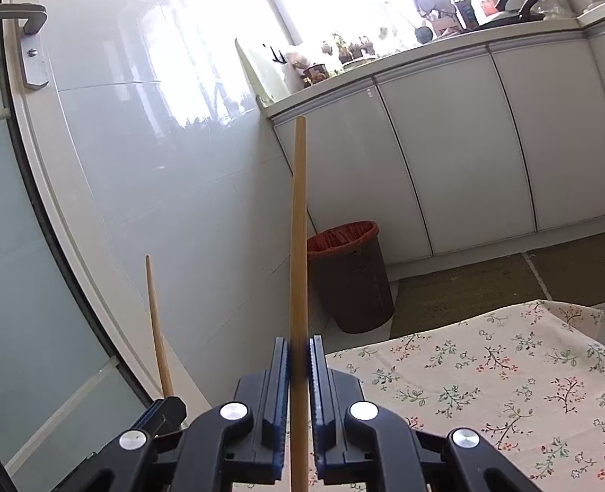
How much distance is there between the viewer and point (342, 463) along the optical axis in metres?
0.059

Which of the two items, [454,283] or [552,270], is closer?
[552,270]

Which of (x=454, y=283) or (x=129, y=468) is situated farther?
(x=454, y=283)

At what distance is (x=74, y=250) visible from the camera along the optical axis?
0.333 m

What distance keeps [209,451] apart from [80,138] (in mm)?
608

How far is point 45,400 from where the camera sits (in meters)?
0.252

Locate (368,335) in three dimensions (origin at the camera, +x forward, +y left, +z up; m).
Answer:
(0.985, -0.209, -0.277)

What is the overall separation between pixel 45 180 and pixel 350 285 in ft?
2.686

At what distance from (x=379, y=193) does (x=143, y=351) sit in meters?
0.907

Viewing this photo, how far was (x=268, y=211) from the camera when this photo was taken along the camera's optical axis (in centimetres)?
98.7

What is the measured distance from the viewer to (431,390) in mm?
350

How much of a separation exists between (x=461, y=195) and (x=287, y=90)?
818mm

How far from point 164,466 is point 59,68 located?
68.9cm

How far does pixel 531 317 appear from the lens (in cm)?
36.5

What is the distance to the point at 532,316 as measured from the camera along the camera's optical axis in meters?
0.365

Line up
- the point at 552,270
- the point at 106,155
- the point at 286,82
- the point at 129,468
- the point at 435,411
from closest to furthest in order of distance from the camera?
the point at 129,468 → the point at 435,411 → the point at 106,155 → the point at 552,270 → the point at 286,82

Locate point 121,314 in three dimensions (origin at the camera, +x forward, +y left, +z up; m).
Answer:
(0.373, 0.236, -0.086)

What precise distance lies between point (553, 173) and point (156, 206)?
115.3 cm

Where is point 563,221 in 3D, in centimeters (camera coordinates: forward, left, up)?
(87.0, -91.0, 10.5)

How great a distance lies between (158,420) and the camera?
14.4cm

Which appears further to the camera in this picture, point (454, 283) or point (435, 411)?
point (454, 283)

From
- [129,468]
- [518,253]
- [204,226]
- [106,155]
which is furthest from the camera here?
[518,253]

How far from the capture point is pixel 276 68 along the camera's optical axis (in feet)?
4.216
